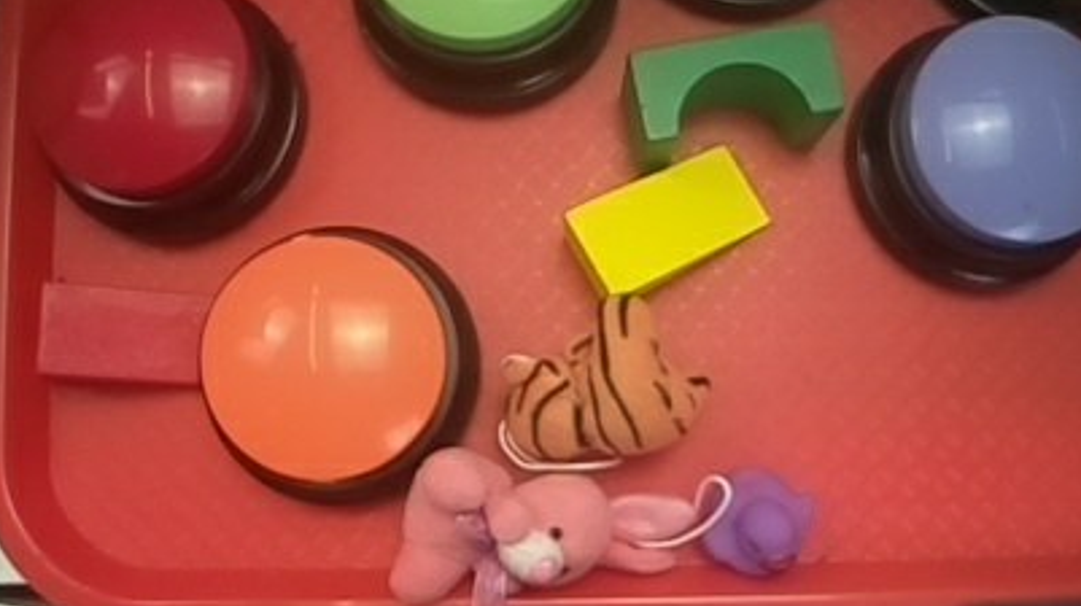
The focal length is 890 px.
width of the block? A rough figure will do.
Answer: 0.03m
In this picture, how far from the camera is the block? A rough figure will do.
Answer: 0.27m
